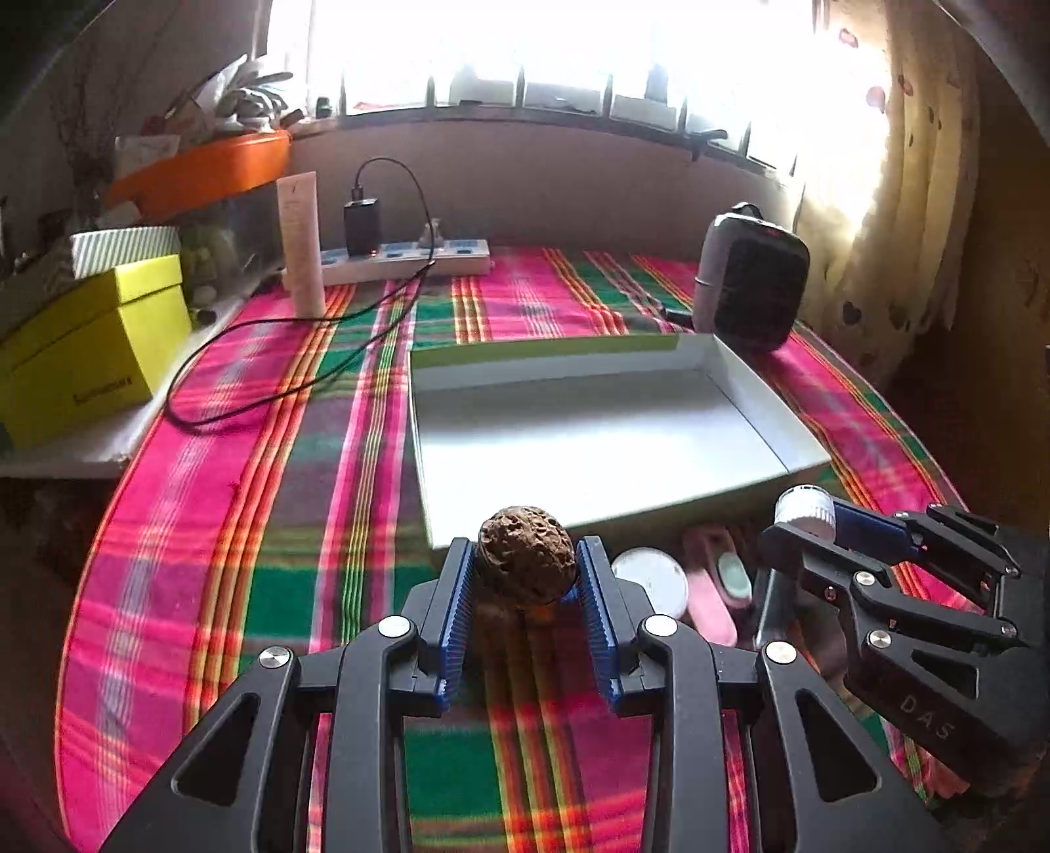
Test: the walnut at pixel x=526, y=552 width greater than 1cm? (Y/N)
Y
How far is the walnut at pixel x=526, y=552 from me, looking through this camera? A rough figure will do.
10cm
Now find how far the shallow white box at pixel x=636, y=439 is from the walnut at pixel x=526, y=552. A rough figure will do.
17cm
